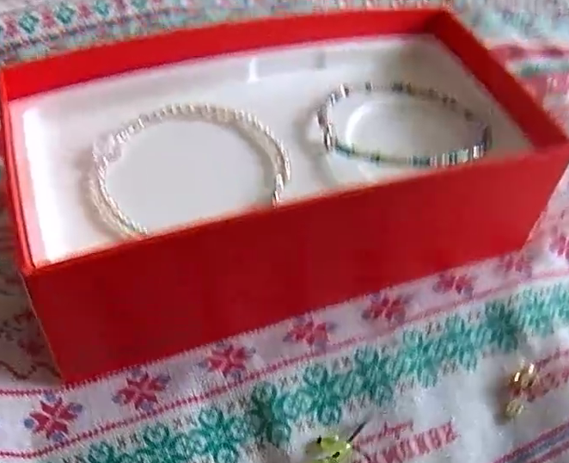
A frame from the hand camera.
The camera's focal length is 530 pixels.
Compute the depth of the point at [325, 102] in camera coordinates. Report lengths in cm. 23.5cm or so.
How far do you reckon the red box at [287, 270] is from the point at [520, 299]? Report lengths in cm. Straight line: 9.5cm.
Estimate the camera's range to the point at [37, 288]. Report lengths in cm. Depth: 15.5cm.
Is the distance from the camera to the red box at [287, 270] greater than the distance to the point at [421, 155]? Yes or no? No
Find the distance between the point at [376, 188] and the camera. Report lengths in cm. 18.1cm from the camera.
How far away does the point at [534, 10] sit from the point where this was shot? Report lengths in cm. 39.3cm, roughly.
